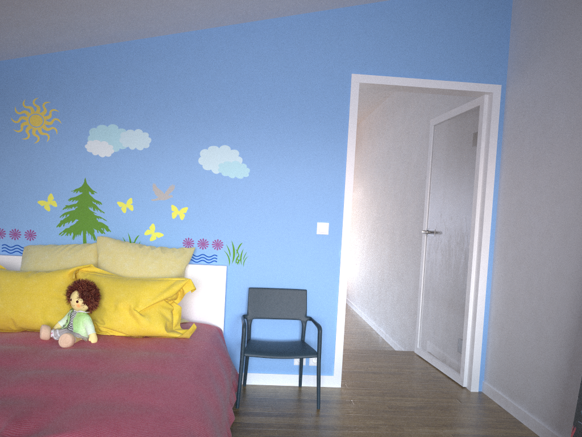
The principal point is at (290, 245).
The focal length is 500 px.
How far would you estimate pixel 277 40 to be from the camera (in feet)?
10.9

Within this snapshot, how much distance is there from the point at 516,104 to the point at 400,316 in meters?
2.90

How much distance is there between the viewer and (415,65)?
3.39m

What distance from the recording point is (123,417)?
5.37ft

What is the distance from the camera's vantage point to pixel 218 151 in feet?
11.0

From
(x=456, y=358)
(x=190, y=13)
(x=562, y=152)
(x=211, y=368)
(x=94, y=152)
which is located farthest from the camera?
(x=456, y=358)

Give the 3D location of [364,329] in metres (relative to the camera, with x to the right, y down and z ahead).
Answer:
(0.98, 1.12, 6.74)

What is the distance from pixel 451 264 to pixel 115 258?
247 cm

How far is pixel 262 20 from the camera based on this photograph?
3312 mm

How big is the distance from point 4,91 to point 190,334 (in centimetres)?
202

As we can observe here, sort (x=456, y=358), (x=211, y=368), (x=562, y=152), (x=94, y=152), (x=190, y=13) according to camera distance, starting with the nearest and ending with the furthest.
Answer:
(x=211, y=368), (x=562, y=152), (x=190, y=13), (x=94, y=152), (x=456, y=358)

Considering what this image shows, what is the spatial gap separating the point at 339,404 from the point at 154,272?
140 centimetres

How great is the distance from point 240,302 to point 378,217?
3890 millimetres

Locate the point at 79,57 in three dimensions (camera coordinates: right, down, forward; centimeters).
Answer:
(-137, -122, 325)

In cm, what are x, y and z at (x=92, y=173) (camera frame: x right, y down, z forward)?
(-130, -47, 330)

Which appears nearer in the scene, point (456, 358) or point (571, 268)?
point (571, 268)

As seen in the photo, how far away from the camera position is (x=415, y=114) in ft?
18.0

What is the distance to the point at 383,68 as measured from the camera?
338 centimetres

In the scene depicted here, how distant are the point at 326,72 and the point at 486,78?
110 cm

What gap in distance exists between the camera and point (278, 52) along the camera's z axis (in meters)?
3.33

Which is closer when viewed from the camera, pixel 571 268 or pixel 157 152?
pixel 571 268

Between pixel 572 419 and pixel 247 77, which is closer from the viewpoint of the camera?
pixel 572 419

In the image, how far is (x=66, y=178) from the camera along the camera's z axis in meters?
3.29
